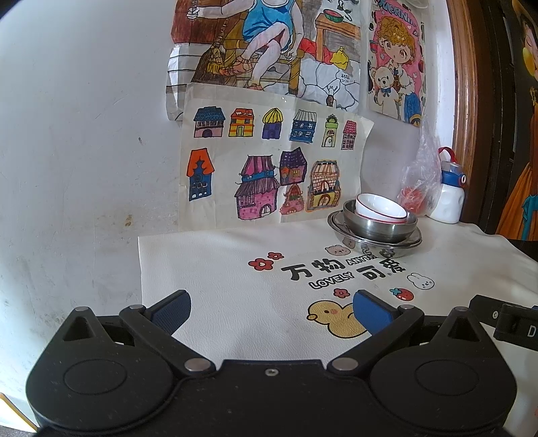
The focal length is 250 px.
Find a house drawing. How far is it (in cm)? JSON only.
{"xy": [256, 192], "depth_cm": 42.6}
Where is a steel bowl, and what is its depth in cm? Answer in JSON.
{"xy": [376, 231], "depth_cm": 34.7}
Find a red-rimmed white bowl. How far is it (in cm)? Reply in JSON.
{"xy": [376, 211], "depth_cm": 34.4}
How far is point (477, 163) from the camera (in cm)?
54.3
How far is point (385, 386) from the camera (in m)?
0.048
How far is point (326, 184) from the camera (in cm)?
48.6
